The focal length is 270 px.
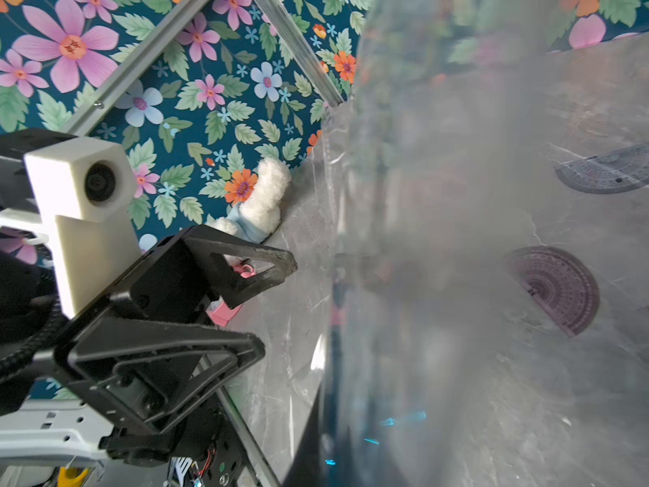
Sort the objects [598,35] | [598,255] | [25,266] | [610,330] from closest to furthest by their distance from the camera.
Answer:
[25,266]
[610,330]
[598,255]
[598,35]

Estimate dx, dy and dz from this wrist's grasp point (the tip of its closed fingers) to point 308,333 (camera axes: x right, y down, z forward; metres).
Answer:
(-0.029, 0.088, 0.356)

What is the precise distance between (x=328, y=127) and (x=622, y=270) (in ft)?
2.26

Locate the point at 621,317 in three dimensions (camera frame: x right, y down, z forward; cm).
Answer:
(26.5, 6.2, 23.1)

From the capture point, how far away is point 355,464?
0.31 metres

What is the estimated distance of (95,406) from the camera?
0.14m

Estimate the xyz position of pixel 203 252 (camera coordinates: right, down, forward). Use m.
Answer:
(-0.081, 0.005, 0.187)

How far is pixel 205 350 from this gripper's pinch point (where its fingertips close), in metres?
0.07

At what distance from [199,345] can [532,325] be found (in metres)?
0.31

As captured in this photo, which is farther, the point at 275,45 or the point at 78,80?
the point at 275,45

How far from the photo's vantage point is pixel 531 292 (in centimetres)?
28.4

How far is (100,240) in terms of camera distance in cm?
14.9

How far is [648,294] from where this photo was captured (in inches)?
8.93

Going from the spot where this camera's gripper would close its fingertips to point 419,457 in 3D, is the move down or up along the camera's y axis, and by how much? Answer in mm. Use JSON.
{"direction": "down", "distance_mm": 154}

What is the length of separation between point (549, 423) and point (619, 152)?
28.6 centimetres

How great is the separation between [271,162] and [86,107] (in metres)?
0.34

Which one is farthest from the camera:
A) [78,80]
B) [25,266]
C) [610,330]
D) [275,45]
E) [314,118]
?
[314,118]

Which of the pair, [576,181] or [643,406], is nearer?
[643,406]

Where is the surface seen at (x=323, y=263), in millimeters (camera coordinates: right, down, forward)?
(1, 34, 514)

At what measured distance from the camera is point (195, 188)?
679 millimetres

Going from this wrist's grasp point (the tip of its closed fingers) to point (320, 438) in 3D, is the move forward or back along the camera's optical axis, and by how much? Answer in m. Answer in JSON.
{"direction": "back", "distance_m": 0.028}

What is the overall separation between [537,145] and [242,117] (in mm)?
639

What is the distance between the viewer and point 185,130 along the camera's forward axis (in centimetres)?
64.0

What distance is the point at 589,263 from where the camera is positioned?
0.862 ft

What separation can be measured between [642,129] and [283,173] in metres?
0.53

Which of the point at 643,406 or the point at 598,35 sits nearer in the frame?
the point at 643,406

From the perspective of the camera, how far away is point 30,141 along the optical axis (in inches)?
4.94
